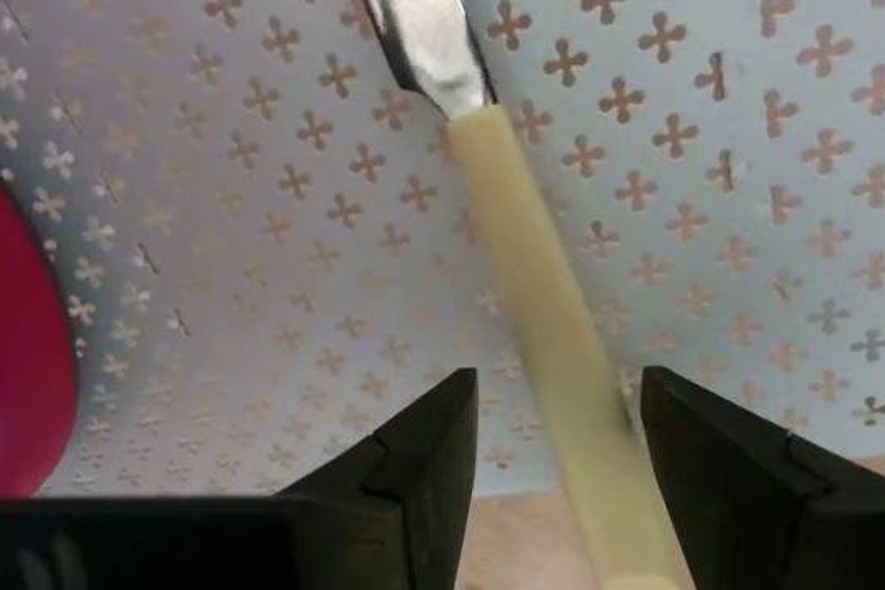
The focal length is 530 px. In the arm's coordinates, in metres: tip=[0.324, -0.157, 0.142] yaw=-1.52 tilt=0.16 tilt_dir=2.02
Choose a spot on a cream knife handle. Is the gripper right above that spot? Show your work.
Cream knife handle: pixel (600, 458)
Going straight down, the gripper lands at: (558, 386)
Gap right in the picture ≈ 0.010 m
Gap up in the picture ≈ -0.014 m
Picture right, in the arm's axes = (cos(yaw), sin(yaw)) = (cos(-1.52), sin(-1.52)) = (0.051, -0.999)
Picture up, in the arm's axes = (-sin(yaw), cos(yaw)) = (0.999, 0.051)
Move = gap right × picture right + gap up × picture up = 0.010 × (0.051, -0.999) + (-0.014) × (0.999, 0.051) = (-0.013, -0.011) m
Goal = tip + move = (0.324, -0.157) + (-0.013, -0.011) = (0.311, -0.168) m
Distance to move = √((-0.013)² + (-0.011)²) = 0.017 m
Lined up (within 0.02 m)? 0.017 < 0.02, so yes
